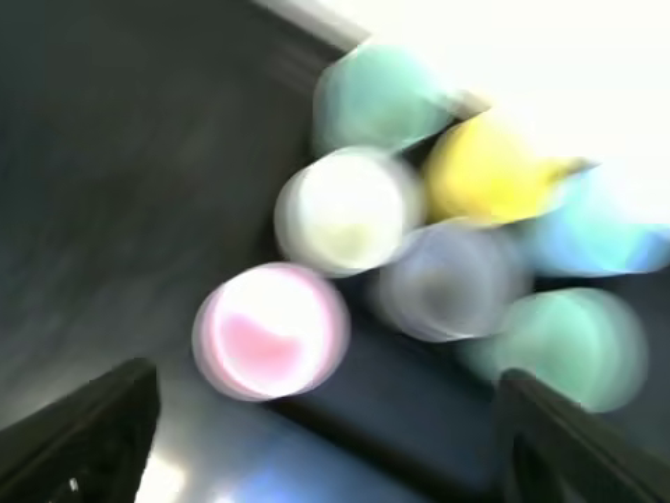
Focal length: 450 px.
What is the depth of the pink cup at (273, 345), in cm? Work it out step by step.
Physical span ≈ 7.4 cm
Opposite edges: (254, 267), (286, 394)
Span in pixels = √((286 − 254)² + (394 − 267)²) = 131 px
Depth = focal length × physical span ÷ span in pixels = 450 × 7.4 ÷ 131 = 25.4 cm
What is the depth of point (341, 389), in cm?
34.1
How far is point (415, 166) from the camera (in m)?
0.338
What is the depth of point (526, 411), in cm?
7.8
